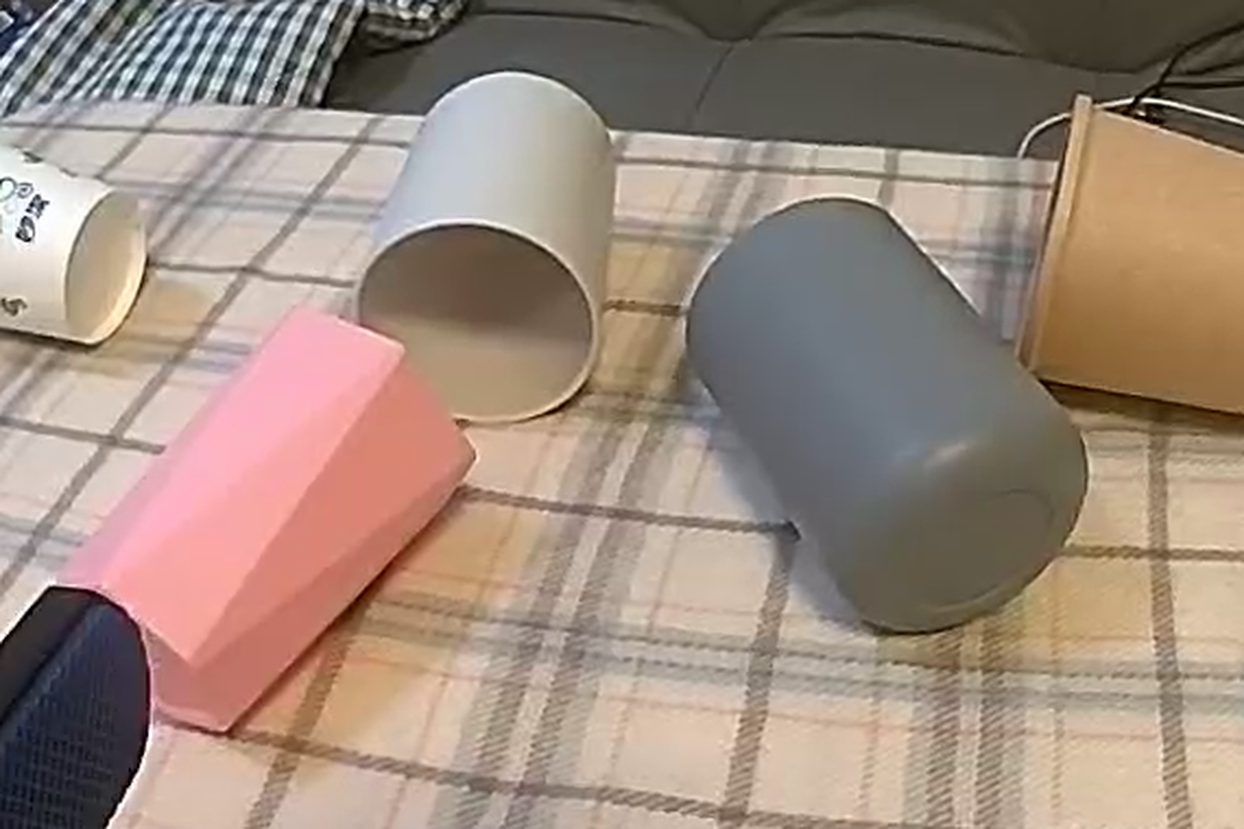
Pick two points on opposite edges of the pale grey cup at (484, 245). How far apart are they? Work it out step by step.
Physical size ≈ 6.7 cm
Opposite edges: (376, 217), (608, 278)
Size in the image = √((608 - 376)² + (278 - 217)²) = 240 px
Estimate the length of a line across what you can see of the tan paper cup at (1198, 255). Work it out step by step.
Physical size ≈ 7.5 cm
Opposite edges: (1167, 403), (1222, 147)
Size in the image = √((1222 - 1167)² + (403 - 147)²) = 262 px
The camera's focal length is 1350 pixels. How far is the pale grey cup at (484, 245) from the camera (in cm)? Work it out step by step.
Depth = focal length · physical size / size in the image = 1350 · 6.7 / 240 = 37.7 cm
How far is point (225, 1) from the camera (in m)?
1.026
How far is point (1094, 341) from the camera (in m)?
0.361
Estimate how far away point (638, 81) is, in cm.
101.0
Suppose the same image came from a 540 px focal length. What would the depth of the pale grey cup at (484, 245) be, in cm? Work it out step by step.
Depth = focal length · physical size / size in the image = 540 · 6.7 / 240 = 15.1 cm
